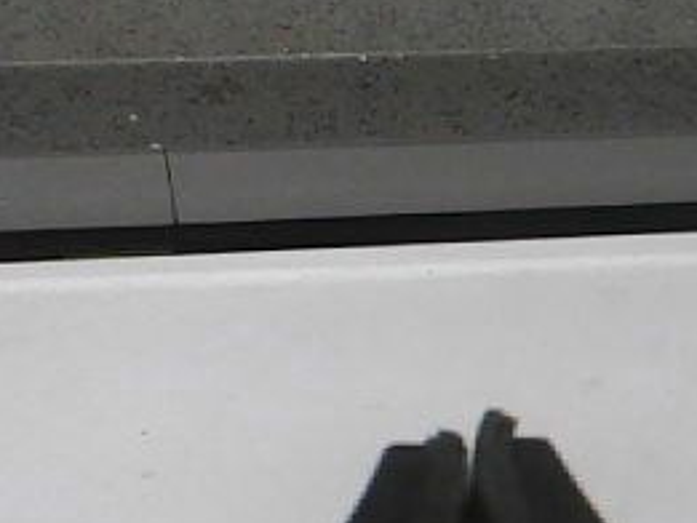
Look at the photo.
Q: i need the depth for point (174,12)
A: Somewhere near 512 mm.
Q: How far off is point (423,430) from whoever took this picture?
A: 471 mm, roughly.
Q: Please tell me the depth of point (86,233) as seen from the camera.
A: I'd say 560 mm.
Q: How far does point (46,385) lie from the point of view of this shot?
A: 498 mm or so.
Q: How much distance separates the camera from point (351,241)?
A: The camera is 566 mm from point (351,241).
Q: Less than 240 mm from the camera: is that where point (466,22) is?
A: no
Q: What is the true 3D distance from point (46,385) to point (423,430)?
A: About 141 mm, straight-line.
